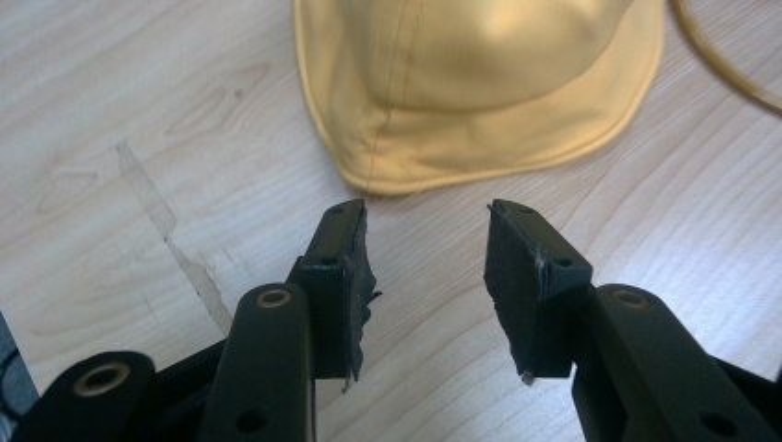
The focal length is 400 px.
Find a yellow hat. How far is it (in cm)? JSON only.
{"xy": [465, 89], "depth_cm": 13.8}
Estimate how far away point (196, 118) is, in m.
0.201
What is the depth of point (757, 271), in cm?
16.9
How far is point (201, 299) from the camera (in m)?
0.178
